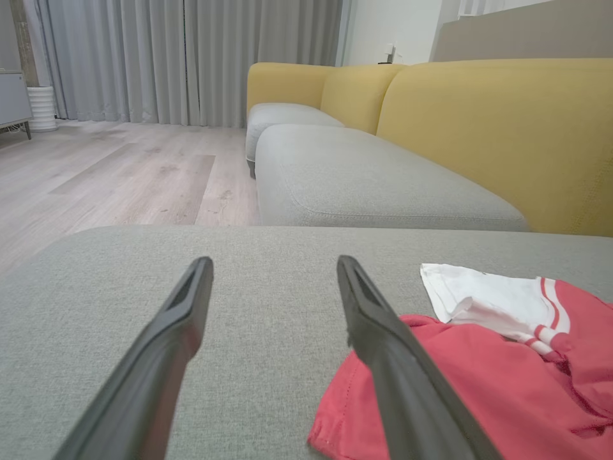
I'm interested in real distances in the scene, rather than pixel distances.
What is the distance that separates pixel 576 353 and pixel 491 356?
53mm

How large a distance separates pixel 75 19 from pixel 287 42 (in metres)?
2.082

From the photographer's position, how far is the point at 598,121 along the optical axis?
0.664m

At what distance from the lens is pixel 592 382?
0.628 ft

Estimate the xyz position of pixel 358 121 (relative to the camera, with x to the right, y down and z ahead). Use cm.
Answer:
(29.8, -63.0, 188.6)

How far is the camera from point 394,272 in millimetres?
348

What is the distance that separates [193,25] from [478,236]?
3571 millimetres

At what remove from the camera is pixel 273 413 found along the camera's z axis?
0.620ft

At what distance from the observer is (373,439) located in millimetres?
175

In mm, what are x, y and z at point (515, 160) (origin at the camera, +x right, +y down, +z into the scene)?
(528, -175, 842)

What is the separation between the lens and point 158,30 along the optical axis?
118.01 inches

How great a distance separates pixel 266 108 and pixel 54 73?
250.5 centimetres

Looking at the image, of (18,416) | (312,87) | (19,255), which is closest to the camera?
(18,416)

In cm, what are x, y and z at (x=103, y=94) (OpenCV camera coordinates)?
(-212.8, -143.7, 310.2)

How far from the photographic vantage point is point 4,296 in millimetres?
265

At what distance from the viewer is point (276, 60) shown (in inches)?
132.97

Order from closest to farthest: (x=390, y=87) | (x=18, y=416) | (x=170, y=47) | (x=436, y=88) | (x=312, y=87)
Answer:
(x=18, y=416) → (x=436, y=88) → (x=390, y=87) → (x=312, y=87) → (x=170, y=47)

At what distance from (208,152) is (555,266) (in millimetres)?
2323

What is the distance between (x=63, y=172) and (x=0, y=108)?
88.0cm

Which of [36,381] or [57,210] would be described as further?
[57,210]

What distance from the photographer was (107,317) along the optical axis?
243 mm

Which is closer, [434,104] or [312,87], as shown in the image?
[434,104]
